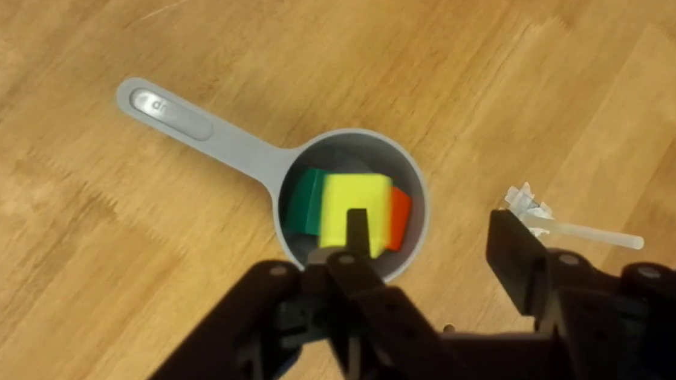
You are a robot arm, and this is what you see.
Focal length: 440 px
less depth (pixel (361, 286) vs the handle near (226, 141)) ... pixel (361, 286)
